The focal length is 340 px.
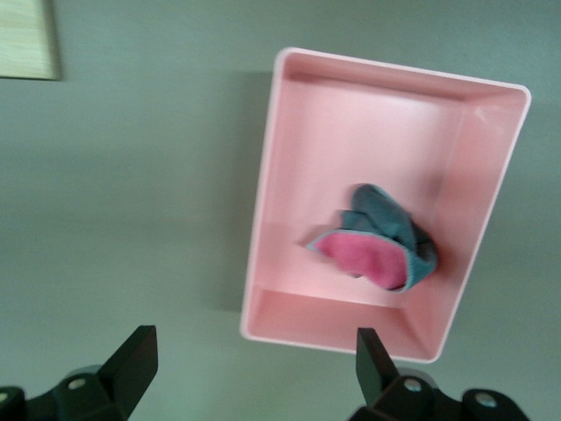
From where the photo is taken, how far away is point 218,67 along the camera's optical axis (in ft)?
1.340

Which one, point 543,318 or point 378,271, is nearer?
point 378,271

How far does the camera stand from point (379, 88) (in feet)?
1.347

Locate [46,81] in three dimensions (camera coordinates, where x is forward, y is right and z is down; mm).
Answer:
(417, -294, -162)

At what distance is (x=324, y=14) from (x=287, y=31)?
0.046 m

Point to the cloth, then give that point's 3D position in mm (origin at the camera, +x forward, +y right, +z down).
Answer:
(377, 250), at (408, 114, 46)

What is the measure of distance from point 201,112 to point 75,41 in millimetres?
168

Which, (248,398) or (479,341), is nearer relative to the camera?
(479,341)

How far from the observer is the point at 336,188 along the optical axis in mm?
452

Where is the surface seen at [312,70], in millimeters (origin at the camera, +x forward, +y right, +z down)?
(381, 34, -159)

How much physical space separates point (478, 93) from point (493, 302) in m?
0.308

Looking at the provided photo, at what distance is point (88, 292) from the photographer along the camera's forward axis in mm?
506

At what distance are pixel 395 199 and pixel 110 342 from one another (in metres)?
0.486

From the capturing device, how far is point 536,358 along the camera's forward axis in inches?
20.52

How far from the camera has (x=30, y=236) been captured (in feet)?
1.575

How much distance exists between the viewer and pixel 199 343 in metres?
0.529

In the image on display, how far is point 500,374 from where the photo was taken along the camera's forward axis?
0.532 meters
